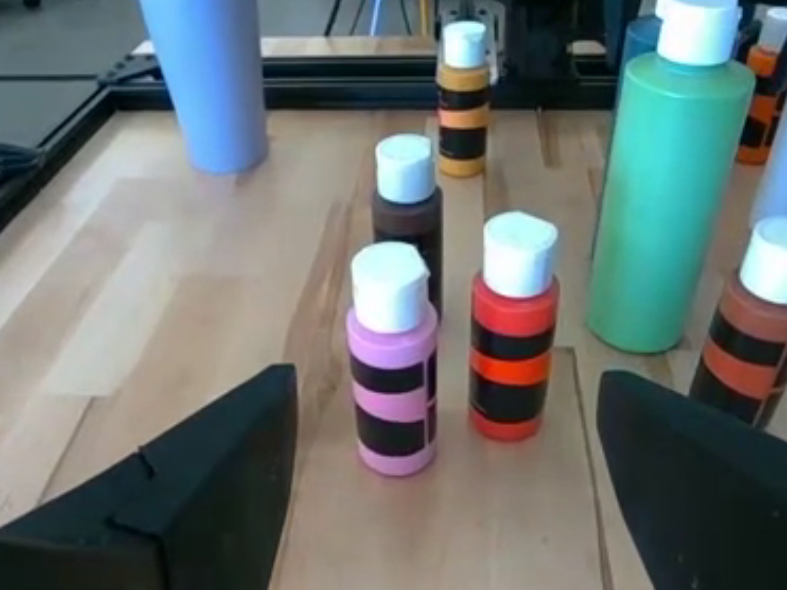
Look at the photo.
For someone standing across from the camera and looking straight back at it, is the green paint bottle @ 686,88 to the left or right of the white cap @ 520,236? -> Left
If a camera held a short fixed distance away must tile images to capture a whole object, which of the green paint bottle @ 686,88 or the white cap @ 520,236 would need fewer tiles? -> The white cap
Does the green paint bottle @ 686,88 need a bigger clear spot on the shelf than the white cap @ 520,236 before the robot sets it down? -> Yes
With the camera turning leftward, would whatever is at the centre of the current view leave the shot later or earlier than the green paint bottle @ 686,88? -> Later
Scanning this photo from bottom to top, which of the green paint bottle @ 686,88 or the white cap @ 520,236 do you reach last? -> The green paint bottle
